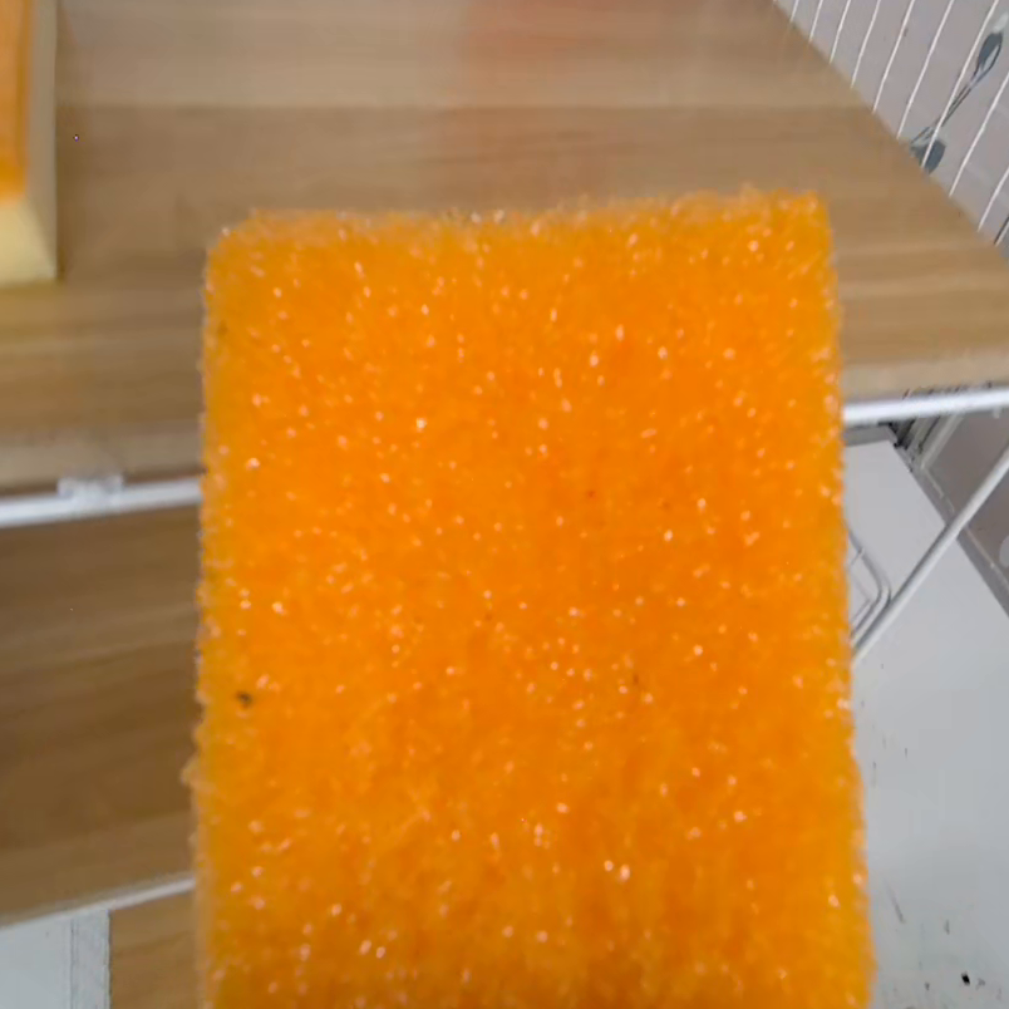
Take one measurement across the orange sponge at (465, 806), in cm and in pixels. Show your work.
Physical size ≈ 5.5 cm
Edges: (197, 819), (858, 789)
Apparent size = √((858 − 197)² + (819 − 789)²) = 662 px
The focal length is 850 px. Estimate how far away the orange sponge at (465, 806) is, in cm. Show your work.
Depth = focal length × physical size / apparent size = 850 × 5.5 / 662 = 7.1 cm
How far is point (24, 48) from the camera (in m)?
0.156
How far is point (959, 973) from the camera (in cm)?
53.4
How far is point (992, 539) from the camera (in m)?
0.789
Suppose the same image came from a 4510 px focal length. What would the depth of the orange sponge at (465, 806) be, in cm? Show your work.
Depth = focal length × physical size / apparent size = 4510 × 5.5 / 662 = 37.5 cm
